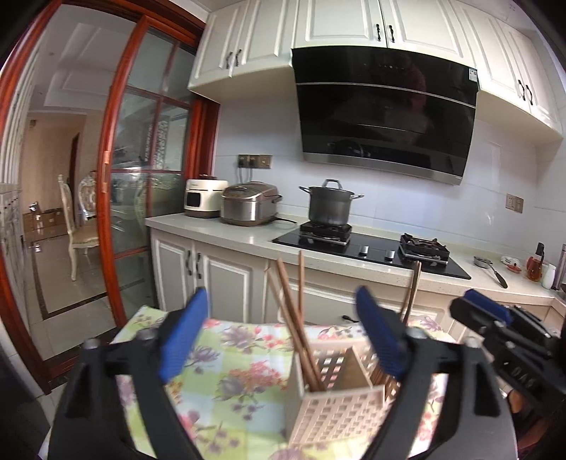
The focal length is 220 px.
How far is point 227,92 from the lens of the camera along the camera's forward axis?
1.201 metres

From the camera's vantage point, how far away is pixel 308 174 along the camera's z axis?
4.184 ft

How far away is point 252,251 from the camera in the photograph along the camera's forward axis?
808 millimetres

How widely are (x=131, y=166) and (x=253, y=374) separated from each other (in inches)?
51.04

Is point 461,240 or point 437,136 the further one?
point 461,240

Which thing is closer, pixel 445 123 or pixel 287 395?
pixel 287 395

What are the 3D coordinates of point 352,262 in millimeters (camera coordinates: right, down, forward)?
(233, 98, 700)

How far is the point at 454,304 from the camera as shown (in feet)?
0.421

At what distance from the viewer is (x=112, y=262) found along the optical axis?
0.973 m

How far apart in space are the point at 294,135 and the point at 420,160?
0.760 metres

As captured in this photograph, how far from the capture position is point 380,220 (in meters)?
1.156

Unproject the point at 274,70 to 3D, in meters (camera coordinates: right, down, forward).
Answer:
(-0.038, -0.831, 0.894)

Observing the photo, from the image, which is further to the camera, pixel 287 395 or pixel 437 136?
pixel 437 136

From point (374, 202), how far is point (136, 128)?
149.0 centimetres

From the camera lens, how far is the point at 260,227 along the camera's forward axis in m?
1.077

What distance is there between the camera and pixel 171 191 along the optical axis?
1.413m

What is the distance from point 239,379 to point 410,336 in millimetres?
336

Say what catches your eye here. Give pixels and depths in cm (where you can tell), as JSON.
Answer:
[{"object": "black gas hob", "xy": [375, 248], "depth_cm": 86.9}, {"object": "kitchen counter", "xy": [248, 237], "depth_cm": 89.8}, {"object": "glass sliding door", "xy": [142, 170]}, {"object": "cream lattice utensil holder", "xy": [333, 407], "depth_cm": 16.0}, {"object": "lidded pot", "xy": [331, 205], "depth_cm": 90.2}, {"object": "floral cloth", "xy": [234, 382], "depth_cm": 29.9}]
